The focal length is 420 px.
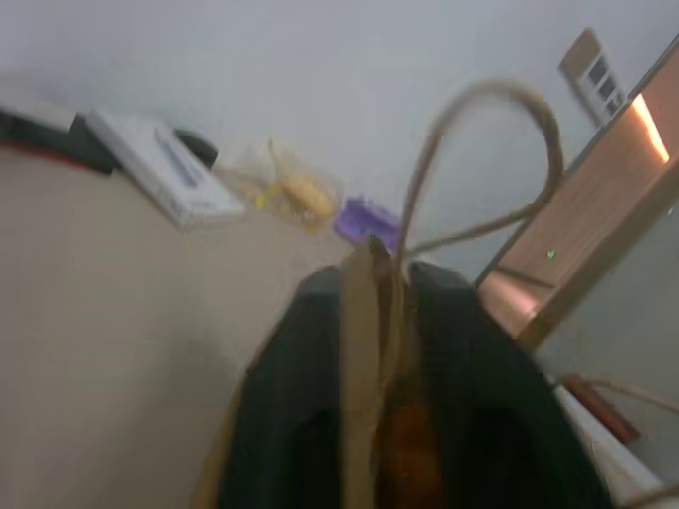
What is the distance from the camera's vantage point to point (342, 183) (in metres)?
0.778

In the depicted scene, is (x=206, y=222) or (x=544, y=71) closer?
(x=206, y=222)

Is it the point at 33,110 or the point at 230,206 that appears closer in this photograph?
the point at 33,110

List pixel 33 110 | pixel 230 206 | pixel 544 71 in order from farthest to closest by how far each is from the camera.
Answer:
1. pixel 544 71
2. pixel 230 206
3. pixel 33 110

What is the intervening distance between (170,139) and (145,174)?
0.369 feet

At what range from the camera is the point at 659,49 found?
1.015 meters

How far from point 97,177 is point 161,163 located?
2.71 inches

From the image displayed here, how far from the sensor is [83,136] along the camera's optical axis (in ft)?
1.481

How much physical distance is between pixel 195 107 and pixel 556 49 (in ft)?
2.405

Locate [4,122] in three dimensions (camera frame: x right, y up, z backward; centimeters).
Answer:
(-28.8, 11.5, -35.5)

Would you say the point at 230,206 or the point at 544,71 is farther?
the point at 544,71

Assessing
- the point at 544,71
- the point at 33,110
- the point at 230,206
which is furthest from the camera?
the point at 544,71

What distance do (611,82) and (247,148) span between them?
0.907 meters

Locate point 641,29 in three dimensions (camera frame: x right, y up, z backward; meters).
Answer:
(0.685, 0.516, -0.935)

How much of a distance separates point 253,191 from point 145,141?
0.200 m

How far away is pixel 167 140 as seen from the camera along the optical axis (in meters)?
0.527

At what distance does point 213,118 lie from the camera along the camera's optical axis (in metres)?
0.588

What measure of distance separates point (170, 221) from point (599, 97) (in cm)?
104.9

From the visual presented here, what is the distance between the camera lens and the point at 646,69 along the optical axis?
3.416ft

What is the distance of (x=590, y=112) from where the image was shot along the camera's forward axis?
1033mm

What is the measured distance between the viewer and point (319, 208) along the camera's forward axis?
62.4 centimetres

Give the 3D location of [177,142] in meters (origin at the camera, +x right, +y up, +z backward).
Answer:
(-0.211, 0.148, -0.543)

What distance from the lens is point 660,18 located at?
949 mm
